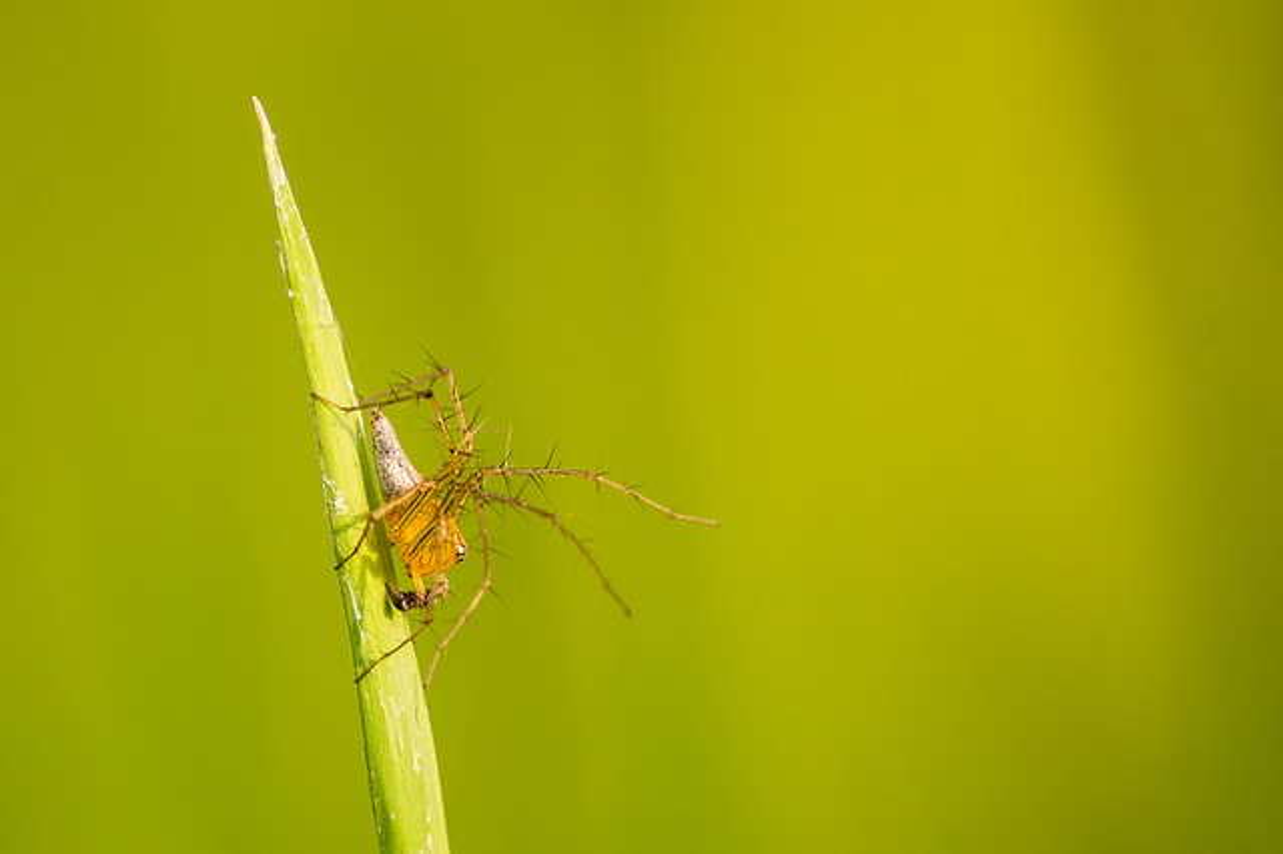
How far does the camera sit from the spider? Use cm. 7.7 centimetres
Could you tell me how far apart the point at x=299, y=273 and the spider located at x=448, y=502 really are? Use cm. 1.7 centimetres
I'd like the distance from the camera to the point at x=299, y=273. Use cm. 6.2 centimetres
